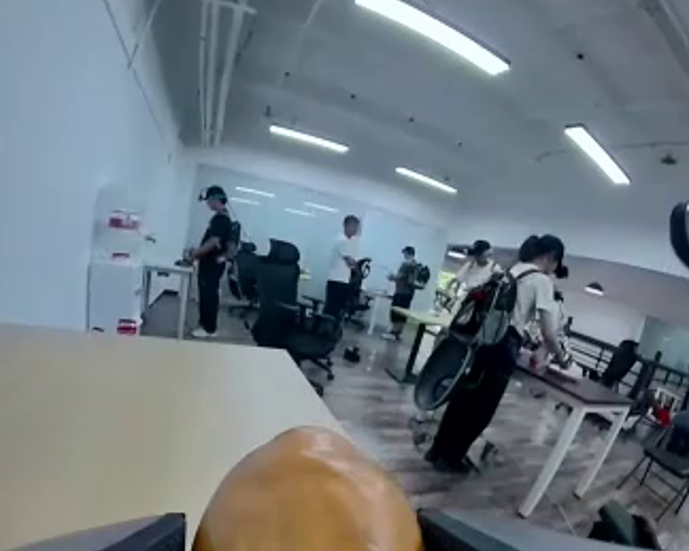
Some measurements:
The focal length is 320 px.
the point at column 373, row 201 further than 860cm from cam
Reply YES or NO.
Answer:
NO
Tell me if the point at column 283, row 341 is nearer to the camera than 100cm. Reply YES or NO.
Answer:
NO
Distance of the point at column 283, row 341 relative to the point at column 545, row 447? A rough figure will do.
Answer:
229cm
